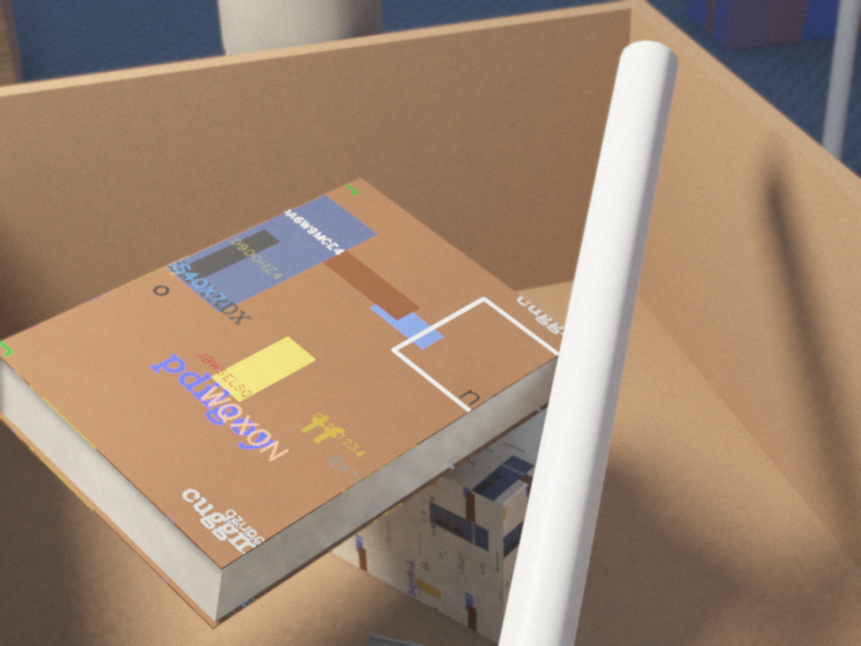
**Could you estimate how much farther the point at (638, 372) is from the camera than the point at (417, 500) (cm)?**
The point at (638, 372) is farther by 17.8 cm.

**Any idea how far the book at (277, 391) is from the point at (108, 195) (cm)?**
Roughly 28.4 cm in a straight line.

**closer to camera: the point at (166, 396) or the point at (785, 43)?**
The point at (166, 396) is in front.

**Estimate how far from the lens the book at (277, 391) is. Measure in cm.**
Close to 53.5 cm.

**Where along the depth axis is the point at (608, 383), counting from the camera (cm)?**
Depth: 55.3 cm.

